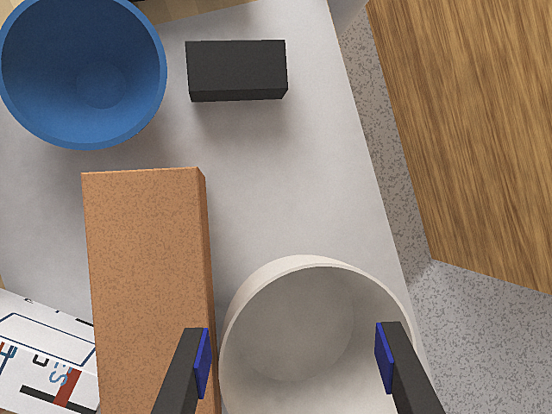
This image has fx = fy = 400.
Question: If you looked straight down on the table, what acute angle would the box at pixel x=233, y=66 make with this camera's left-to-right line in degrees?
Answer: 4

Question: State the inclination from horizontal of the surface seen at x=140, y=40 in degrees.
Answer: 57

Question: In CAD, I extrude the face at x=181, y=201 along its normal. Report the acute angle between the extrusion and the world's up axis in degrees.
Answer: 0

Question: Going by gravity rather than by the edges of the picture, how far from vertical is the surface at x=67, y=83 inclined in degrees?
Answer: 50

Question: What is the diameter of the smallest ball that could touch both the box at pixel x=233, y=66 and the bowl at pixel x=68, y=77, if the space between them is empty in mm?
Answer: 14

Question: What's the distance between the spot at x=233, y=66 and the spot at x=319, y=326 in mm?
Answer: 206

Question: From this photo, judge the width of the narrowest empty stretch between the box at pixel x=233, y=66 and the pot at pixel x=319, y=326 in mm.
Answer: 116

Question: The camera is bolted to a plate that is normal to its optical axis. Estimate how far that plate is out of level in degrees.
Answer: 9

